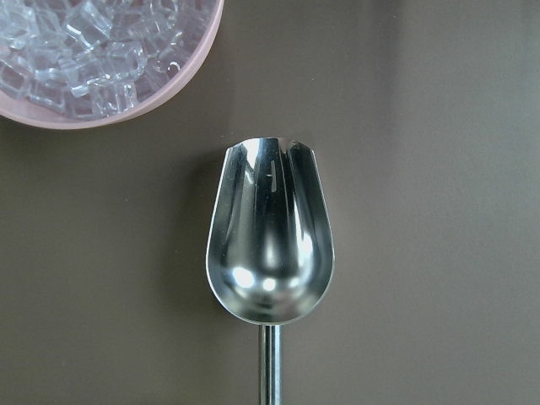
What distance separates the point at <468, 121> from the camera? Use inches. 12.7 inches
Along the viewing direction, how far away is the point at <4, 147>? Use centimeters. 33.8 centimeters
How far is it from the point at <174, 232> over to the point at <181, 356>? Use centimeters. 11.0 centimeters
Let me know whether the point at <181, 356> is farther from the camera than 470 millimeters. No
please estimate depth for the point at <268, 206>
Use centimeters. 31.2 centimeters
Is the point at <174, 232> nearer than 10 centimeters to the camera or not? No
